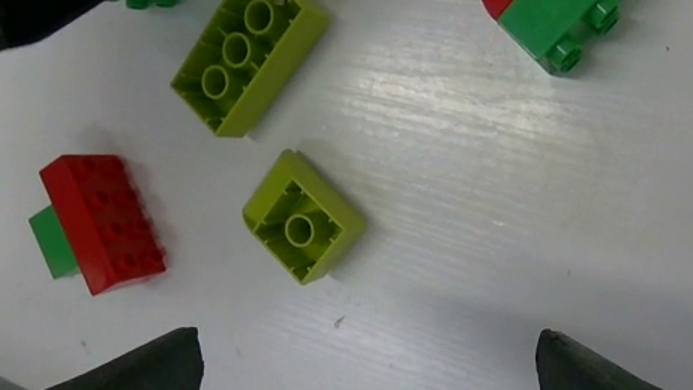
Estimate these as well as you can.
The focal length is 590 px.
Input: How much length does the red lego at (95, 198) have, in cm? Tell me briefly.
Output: The maximum extent of the red lego at (95, 198) is roughly 6.1 cm.
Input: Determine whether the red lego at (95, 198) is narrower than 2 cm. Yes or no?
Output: no
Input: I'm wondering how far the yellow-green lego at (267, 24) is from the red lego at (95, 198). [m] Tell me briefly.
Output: The red lego at (95, 198) and the yellow-green lego at (267, 24) are 0.114 m apart.
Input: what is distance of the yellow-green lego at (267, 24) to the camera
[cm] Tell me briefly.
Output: The yellow-green lego at (267, 24) appears at a camera distance of 22.3 cm.
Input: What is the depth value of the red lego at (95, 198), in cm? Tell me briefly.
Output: Relative to the camera, the red lego at (95, 198) sits at a depth of 26.4 cm.
